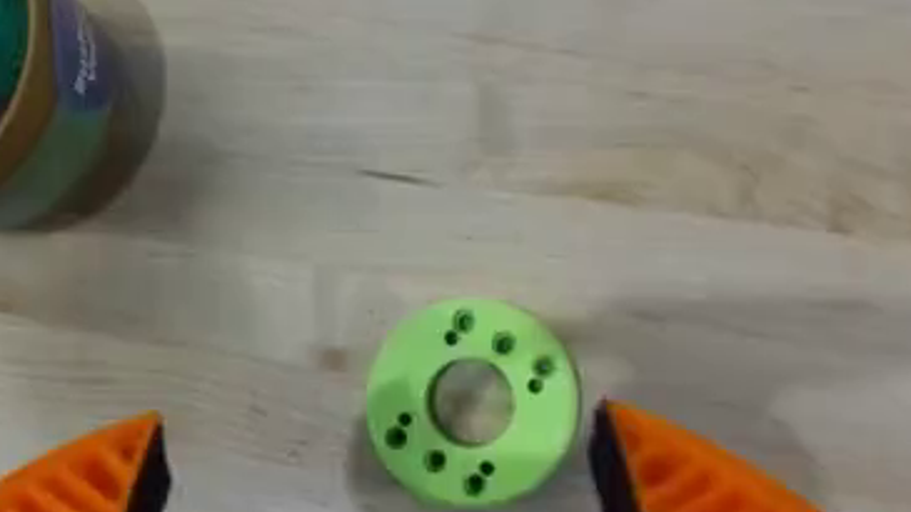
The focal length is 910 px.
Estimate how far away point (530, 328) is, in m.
0.380
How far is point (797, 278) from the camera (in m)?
0.377
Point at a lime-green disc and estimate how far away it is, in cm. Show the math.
Pixel: (465, 475)
Edge pixels: (368, 402), (577, 402)
Size in pixels = 577 - 368 = 209 px
Physical size ≈ 8.8 cm
Distance = focal length * physical size / size in pixels = 910 * 8.8 / 209 = 38.3 cm
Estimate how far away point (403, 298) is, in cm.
41.0
